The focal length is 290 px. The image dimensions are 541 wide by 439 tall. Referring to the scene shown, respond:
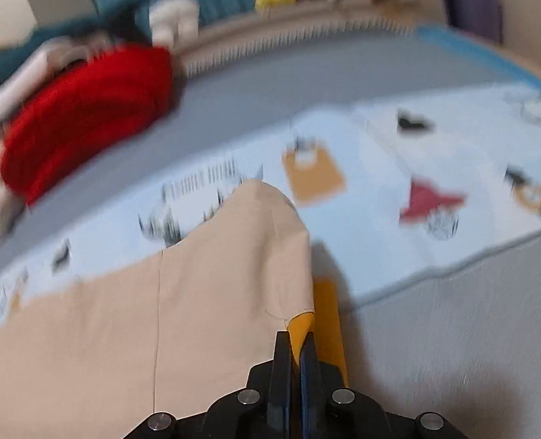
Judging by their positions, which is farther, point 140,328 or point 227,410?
point 140,328

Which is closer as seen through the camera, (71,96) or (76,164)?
(71,96)

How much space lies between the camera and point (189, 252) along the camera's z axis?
0.837 ft

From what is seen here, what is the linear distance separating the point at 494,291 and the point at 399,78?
17.94 inches

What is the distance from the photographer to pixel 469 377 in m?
0.137

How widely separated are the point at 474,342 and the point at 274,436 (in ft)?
0.568

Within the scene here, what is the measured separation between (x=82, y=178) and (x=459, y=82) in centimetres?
89.1

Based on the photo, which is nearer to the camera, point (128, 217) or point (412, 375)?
point (412, 375)

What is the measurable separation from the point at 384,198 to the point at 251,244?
0.145m

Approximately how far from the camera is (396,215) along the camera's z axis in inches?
9.97

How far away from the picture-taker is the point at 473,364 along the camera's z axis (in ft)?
0.466

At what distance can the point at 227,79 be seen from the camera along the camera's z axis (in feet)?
2.479

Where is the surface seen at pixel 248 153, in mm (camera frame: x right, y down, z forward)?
(-32, -96, 410)

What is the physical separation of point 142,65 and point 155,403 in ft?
2.509

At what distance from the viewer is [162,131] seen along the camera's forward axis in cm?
61.8

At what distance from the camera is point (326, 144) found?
36.8cm

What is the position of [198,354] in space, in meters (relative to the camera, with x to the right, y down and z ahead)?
(-0.056, 0.099, 0.194)

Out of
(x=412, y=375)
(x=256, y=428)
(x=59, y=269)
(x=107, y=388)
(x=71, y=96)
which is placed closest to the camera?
(x=256, y=428)

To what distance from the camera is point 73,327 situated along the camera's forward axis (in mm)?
255

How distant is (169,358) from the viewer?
0.201m

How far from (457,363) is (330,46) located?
2.873ft

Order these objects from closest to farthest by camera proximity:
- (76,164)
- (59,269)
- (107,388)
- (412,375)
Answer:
(412,375) → (107,388) → (59,269) → (76,164)

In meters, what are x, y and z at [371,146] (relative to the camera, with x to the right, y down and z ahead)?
(0.123, -0.094, 0.338)
